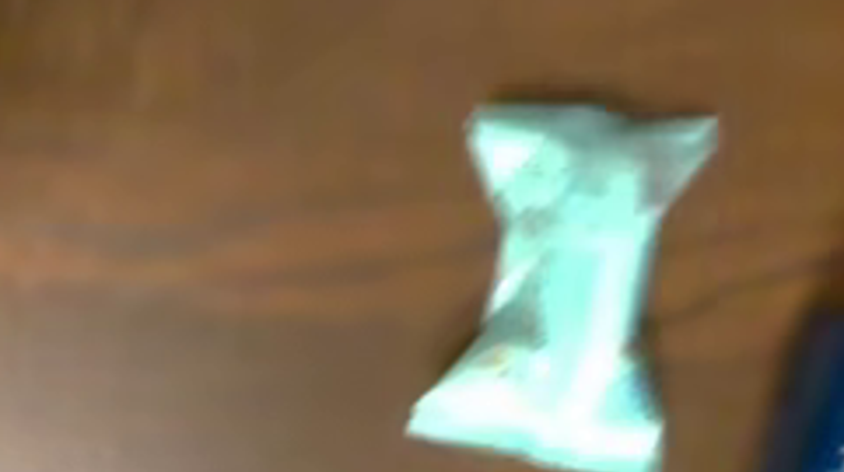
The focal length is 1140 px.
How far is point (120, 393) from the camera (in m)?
0.393
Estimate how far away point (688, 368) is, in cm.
41.6
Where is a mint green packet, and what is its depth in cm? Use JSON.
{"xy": [544, 396], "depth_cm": 36.9}
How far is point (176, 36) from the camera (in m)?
0.408
